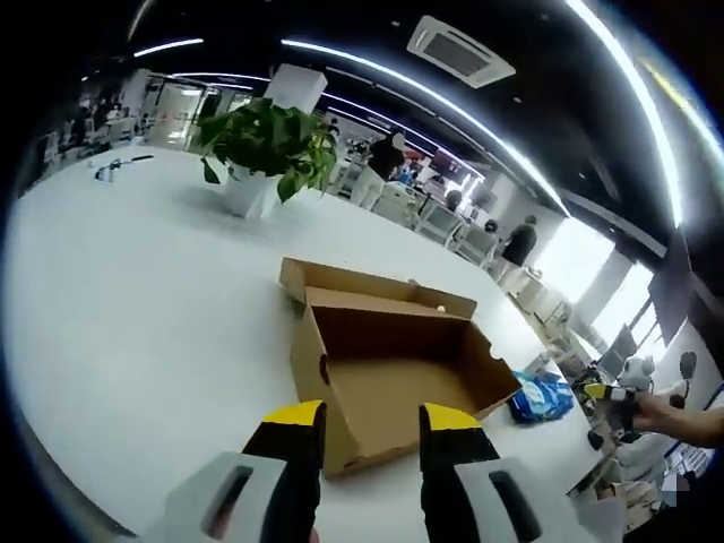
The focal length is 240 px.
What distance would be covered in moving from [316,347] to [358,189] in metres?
2.751

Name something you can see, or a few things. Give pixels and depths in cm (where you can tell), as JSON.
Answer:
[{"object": "open brown cardboard shoe box", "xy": [385, 379], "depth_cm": 31.6}, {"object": "white pot", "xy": [248, 195], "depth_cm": 45.6}, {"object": "big white round table", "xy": [125, 306]}]

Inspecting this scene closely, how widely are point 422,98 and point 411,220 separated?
2781 millimetres

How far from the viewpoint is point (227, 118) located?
29.5cm

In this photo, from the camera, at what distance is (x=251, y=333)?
27.4 cm

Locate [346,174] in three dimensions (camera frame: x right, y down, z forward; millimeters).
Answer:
(-331, -1507, 2767)

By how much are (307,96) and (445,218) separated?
399.2 cm

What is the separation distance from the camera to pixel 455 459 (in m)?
0.062

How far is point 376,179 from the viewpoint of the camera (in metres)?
2.539

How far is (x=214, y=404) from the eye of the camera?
0.588 feet

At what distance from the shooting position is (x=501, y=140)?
319.9 cm

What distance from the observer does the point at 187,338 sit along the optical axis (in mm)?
214

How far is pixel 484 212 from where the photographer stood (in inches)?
135.22

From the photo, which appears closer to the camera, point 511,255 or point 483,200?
point 511,255

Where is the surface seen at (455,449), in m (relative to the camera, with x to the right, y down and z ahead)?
(0.029, 0.056, 0.068)

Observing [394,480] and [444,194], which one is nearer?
[394,480]

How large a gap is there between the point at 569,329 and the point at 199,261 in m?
2.661

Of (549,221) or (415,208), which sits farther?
(549,221)
